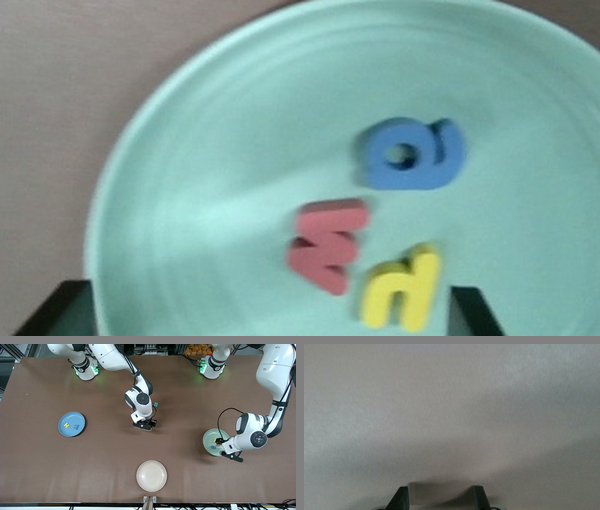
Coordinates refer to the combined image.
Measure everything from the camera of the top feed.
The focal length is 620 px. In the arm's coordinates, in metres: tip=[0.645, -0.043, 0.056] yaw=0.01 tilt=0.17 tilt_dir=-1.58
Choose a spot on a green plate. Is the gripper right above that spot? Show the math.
Green plate: at (194, 173)
Spot straight below the gripper: (282, 218)
Error right in the image ≈ -0.030 m
Error up in the image ≈ 0.020 m
Image right, in the arm's axes = (cos(yaw), sin(yaw)) = (cos(0.01), sin(0.01)) = (1.000, 0.010)
Image up, in the arm's axes = (-sin(yaw), cos(yaw)) = (-0.010, 1.000)
Move = error right · image right + error up · image up = -0.030 · (1.000, 0.010) + 0.020 · (-0.010, 1.000) = (-0.030, 0.020) m
Goal = tip + move = (0.645, -0.043) + (-0.030, 0.020) = (0.615, -0.023) m
Length of the move = √((-0.030)² + 0.020²) = 0.036 m
Lined up (within 0.02 m)? 0.036 ≥ 0.02, so no
